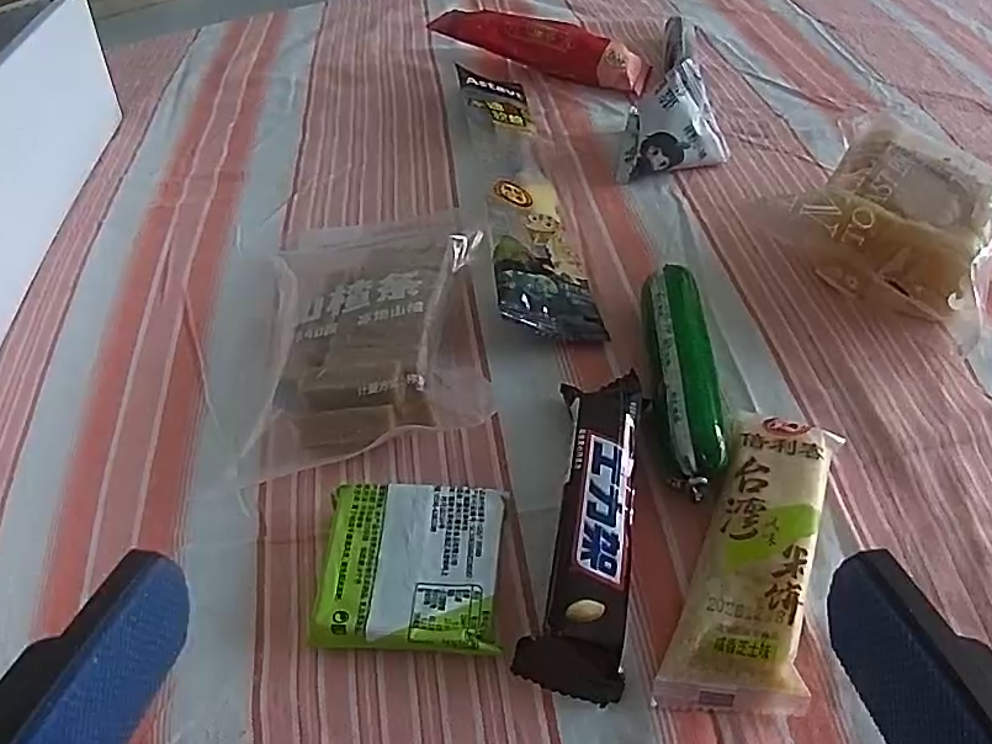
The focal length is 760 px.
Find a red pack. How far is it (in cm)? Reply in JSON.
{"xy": [536, 48], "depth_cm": 42.5}
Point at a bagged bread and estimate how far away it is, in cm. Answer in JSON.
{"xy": [906, 212], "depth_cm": 26.0}
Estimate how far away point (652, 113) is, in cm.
34.8
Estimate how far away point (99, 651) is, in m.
0.076
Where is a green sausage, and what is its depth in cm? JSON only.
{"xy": [679, 368], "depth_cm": 24.2}
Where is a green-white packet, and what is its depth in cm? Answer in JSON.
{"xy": [409, 566], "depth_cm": 20.6}
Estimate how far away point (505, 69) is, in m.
0.450
